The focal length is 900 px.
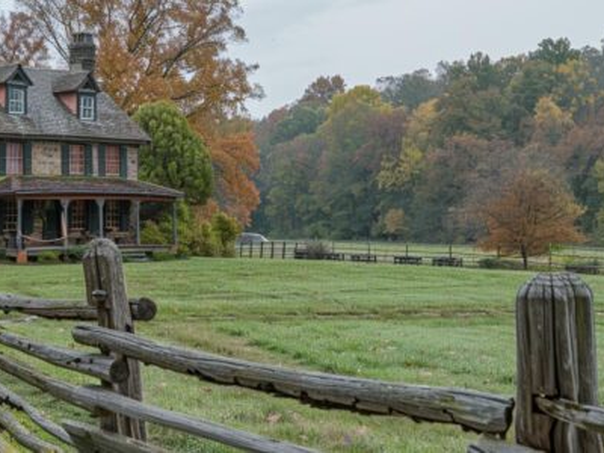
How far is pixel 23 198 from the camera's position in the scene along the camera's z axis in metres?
34.3

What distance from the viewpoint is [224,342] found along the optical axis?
14.3 m

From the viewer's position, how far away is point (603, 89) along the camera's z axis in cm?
8190

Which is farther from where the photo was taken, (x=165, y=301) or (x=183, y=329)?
(x=165, y=301)

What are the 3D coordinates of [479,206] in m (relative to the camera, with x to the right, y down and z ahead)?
(9.55, -1.10, 49.76)

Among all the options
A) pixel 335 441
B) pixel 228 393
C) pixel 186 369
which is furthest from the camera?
pixel 228 393

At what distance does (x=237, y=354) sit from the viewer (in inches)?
517

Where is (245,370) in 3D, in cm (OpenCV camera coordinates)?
(-26, 67, 416)

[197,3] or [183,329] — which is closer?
[183,329]

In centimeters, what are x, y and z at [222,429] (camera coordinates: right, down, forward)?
(-37, 94, 417)

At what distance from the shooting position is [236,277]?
2799 centimetres

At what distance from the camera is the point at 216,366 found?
4348 millimetres

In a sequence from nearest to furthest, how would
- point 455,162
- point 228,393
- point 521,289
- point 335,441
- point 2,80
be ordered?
point 521,289
point 335,441
point 228,393
point 2,80
point 455,162

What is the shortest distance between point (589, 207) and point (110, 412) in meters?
65.9

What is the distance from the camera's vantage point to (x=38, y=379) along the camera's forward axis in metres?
5.93

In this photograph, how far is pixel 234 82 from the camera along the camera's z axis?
161ft

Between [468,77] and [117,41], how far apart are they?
1470 inches

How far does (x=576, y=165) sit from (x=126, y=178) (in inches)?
1602

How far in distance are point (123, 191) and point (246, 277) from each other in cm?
1034

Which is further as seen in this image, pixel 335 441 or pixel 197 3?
pixel 197 3

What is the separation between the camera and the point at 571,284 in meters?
3.04

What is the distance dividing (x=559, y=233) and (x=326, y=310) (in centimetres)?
2295

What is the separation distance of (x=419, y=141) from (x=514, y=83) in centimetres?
951
